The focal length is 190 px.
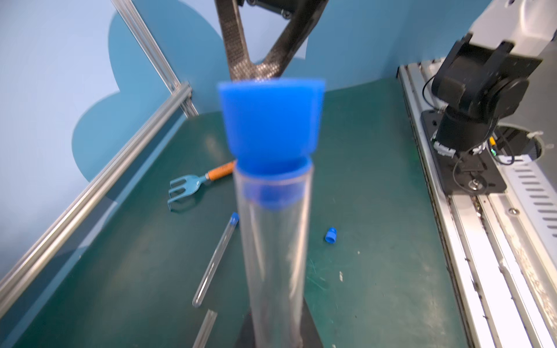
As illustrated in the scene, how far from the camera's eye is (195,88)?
2.155ft

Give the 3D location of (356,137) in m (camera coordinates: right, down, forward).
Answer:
(0.176, -0.105, 0.421)

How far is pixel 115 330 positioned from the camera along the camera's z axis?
0.314 meters

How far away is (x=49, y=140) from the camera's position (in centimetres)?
40.1

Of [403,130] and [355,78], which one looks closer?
[403,130]

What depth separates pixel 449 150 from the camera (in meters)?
0.314

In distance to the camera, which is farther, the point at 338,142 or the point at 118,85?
the point at 118,85

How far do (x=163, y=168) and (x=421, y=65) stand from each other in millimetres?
718

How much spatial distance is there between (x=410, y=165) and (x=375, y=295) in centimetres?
22.1

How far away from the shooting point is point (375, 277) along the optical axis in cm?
25.9

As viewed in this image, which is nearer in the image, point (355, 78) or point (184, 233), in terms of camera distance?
point (184, 233)

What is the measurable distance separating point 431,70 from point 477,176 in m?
0.311

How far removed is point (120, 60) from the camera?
511mm

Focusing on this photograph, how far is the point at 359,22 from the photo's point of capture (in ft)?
1.461

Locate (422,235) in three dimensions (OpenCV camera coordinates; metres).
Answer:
(0.208, 0.060, 0.275)

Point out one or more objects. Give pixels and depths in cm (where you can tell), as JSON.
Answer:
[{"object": "little rake", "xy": [183, 186], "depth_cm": 44.9}, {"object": "stoppers", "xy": [271, 120]}]

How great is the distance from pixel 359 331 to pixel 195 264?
0.268 meters

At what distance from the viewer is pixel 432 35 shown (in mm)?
446
